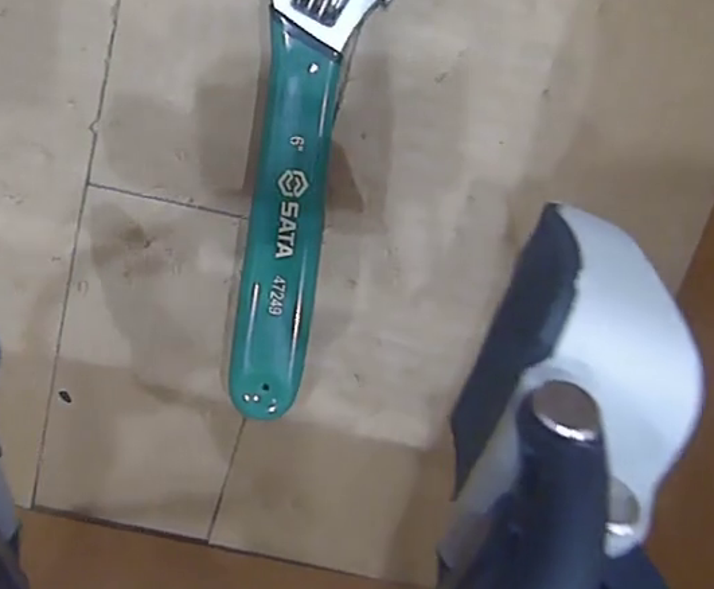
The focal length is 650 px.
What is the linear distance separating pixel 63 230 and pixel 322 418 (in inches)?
3.87

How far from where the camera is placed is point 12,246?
17.2cm

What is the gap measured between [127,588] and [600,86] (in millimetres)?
204

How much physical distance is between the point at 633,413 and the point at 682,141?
124mm

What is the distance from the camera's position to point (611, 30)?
0.18m

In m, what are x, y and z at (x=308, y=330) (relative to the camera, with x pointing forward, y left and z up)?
(0.189, 0.016, -0.010)

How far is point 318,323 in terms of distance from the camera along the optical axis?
196 millimetres

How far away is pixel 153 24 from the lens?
15.8cm

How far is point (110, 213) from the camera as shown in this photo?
0.570 ft

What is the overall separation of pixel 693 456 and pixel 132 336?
16.5cm

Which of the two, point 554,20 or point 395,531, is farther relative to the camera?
point 395,531

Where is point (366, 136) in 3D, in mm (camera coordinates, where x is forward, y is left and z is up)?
(177, -2, 44)

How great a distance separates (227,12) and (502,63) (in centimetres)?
7.5

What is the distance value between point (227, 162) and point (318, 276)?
1.69 inches

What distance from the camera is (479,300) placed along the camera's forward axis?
0.20 m

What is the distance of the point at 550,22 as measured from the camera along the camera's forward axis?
0.17 m

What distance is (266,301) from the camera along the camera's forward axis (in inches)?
7.17

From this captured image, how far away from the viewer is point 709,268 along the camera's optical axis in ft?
0.66

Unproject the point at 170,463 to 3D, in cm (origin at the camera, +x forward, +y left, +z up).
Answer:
(20.6, 6.1, -5.5)
